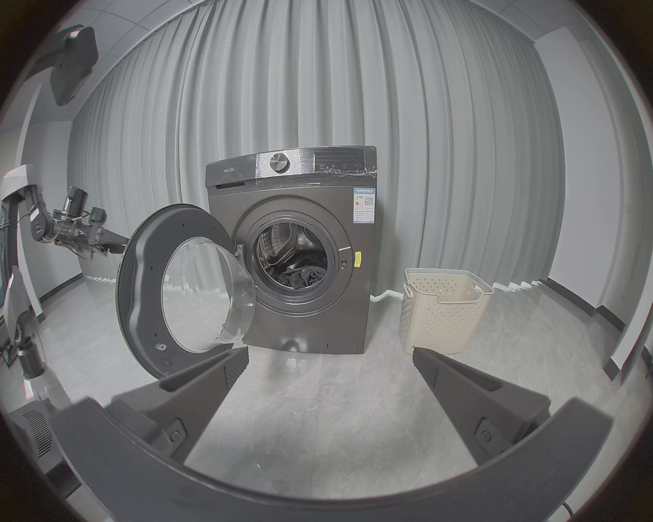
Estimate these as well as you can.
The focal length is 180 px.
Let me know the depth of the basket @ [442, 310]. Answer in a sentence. The basket @ [442, 310] sits about 61.0 cm away.
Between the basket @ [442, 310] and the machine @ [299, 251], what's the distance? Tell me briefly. About 70.2 cm apart.
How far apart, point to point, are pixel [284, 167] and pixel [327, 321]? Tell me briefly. Estimated: 57.2 cm.
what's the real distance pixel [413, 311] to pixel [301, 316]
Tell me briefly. 45.9 cm
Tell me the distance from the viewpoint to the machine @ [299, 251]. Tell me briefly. 88.5 cm or so.
